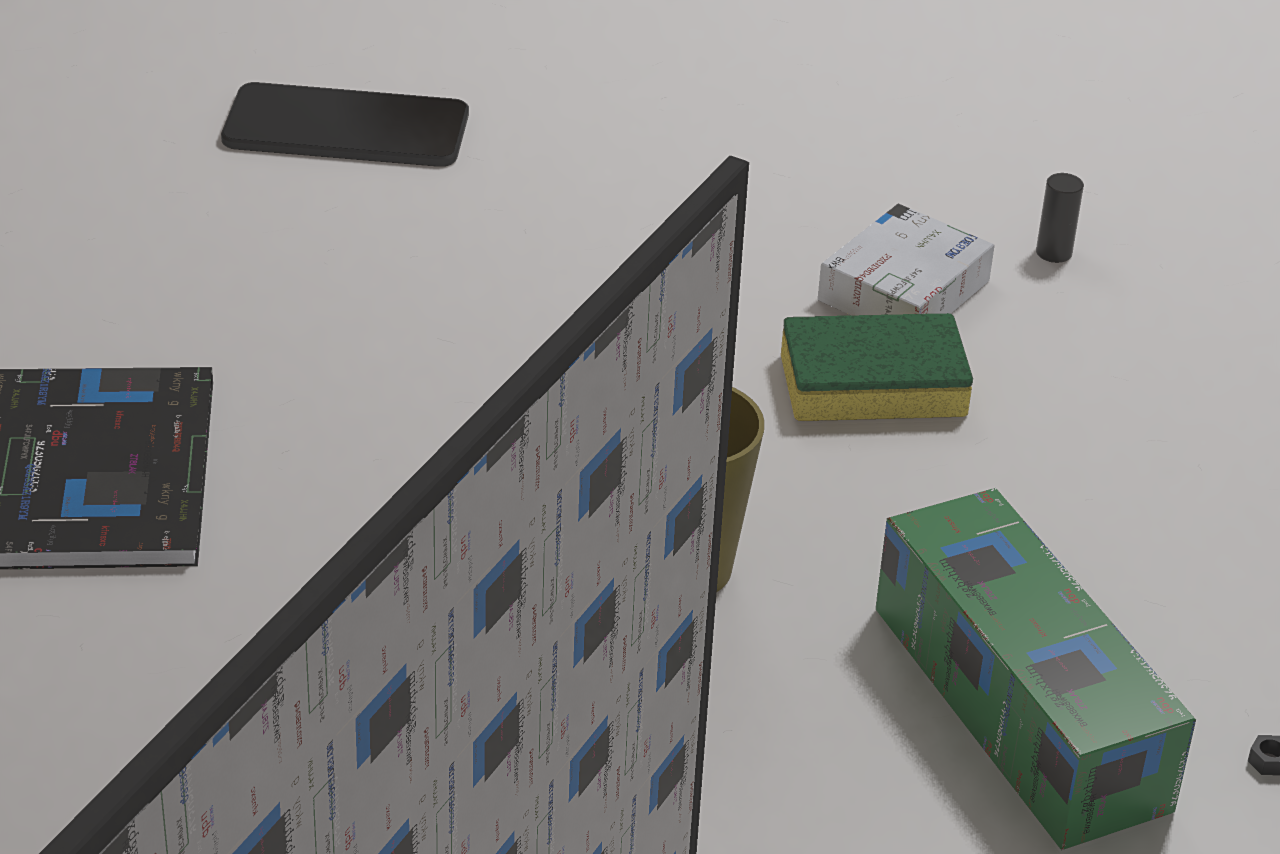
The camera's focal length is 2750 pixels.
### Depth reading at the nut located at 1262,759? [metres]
1.42 metres.

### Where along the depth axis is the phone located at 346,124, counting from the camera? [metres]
1.86 metres.

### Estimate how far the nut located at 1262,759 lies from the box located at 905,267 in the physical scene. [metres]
0.43 metres.

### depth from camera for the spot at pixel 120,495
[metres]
1.54 metres.

